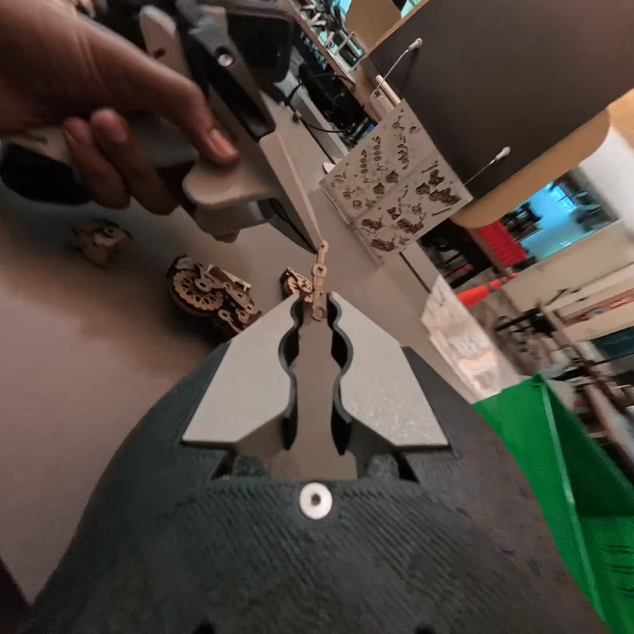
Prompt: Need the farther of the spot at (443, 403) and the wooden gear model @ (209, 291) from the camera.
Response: The wooden gear model @ (209, 291) is deeper.

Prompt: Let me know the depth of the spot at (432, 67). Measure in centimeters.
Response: I'd estimate 40.1 cm.

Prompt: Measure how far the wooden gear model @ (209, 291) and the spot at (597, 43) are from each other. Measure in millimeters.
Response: Roughly 622 mm.

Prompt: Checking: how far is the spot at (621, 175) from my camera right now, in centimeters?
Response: Looks like 441.7 cm.

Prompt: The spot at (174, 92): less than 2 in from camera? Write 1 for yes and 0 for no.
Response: 0

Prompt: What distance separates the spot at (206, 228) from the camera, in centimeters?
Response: Around 16.6 cm.

